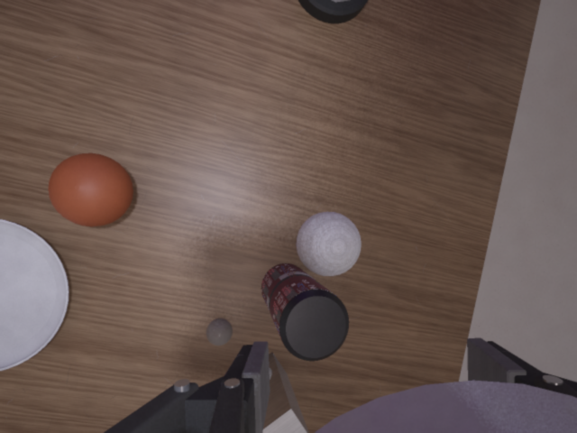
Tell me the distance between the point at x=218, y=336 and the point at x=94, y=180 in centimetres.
Roughly 18.4 cm.
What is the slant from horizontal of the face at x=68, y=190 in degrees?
Roughly 12 degrees.
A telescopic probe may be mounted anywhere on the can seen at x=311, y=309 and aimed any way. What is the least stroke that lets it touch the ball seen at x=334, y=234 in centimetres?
Roughly 0.5 cm.
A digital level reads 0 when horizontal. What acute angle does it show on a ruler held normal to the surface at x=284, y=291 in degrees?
Roughly 0 degrees.
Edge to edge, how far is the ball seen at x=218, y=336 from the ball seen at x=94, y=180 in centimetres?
Roughly 13.7 cm.
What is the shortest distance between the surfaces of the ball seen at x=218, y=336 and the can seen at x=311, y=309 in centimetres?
Roughly 4.2 cm.
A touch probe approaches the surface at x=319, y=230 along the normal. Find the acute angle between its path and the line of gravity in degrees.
Roughly 43 degrees.
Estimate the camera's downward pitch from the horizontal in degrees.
Roughly 79 degrees.
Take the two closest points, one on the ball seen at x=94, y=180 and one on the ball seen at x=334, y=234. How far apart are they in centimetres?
Roughly 16.3 cm.
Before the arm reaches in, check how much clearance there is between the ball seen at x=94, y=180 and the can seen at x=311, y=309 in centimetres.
Roughly 15.0 cm.
